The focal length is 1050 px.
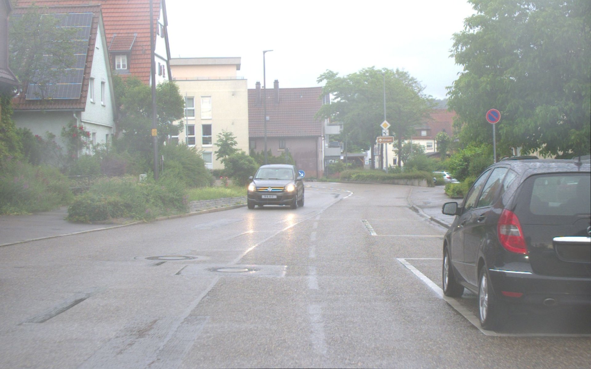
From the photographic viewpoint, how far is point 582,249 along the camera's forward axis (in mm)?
9275

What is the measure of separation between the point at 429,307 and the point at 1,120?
79.0ft

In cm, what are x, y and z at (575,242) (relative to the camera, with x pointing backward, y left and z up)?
(-930, -249, -54)

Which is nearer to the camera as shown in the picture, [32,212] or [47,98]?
[32,212]

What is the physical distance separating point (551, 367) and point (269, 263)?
26.4 feet

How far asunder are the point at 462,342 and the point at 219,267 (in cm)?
674

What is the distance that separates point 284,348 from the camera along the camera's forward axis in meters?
8.84

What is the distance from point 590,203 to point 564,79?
27.1m

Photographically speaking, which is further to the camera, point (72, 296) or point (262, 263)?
point (262, 263)

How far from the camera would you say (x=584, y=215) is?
30.8 feet

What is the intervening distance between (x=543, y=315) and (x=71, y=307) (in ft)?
16.0

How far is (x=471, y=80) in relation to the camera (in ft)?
119

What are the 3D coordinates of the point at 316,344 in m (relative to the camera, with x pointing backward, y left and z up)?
(-9.03, -0.19, -1.40)

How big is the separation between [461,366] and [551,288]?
167 centimetres

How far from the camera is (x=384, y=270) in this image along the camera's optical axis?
1531cm

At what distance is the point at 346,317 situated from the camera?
418 inches

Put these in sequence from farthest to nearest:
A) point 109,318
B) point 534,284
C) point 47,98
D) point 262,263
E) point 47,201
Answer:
1. point 47,98
2. point 47,201
3. point 262,263
4. point 109,318
5. point 534,284

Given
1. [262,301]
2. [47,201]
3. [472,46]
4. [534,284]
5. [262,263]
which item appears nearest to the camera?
[534,284]

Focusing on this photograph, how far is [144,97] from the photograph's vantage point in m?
51.5

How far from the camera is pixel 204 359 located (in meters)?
8.20

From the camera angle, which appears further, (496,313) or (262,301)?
(262,301)

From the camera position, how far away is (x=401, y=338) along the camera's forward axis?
372 inches

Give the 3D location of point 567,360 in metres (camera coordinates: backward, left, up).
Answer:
(-8.64, -2.24, -1.46)
